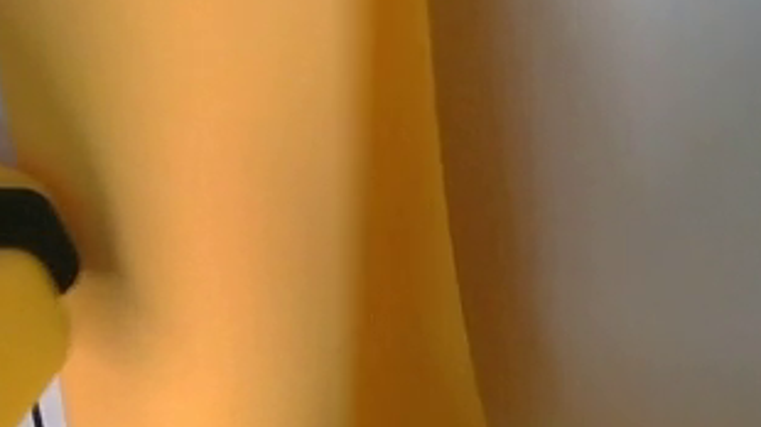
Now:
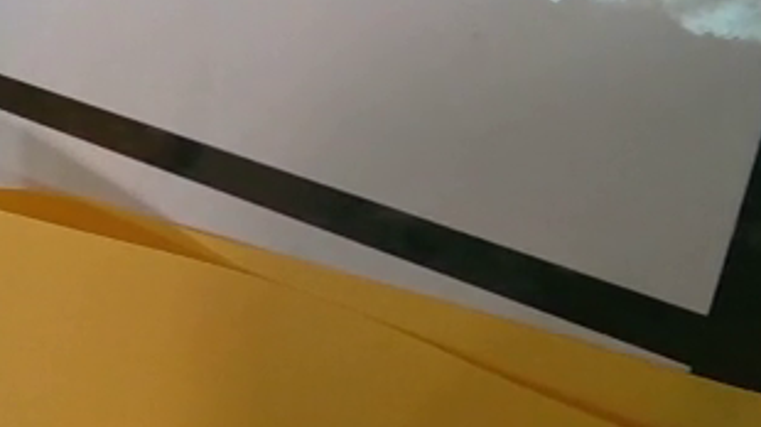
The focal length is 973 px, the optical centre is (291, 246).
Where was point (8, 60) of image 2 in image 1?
out of view
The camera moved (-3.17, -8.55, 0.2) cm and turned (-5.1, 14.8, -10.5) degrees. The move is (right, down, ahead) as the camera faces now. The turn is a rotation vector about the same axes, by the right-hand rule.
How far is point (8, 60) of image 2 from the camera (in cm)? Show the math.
Same point in image 1: out of view, so can't triangulate
Depth by eye ~ 10.7 cm
